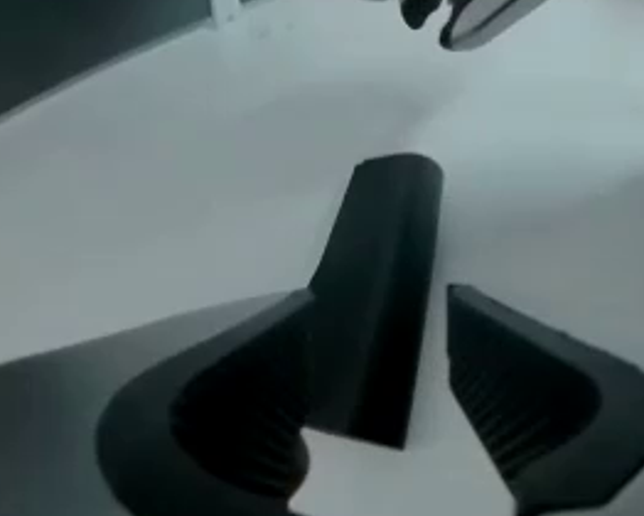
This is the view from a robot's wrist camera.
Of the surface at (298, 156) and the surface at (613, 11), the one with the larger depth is the surface at (613, 11).
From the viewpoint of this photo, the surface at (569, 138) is 24 cm away.
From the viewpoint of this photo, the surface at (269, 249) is 24 cm away.
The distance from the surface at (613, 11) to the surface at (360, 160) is 49 cm.
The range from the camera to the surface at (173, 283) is 23 cm.
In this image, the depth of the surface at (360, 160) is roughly 27 cm.
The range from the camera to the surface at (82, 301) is 23 cm.
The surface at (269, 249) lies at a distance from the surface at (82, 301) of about 12 cm.
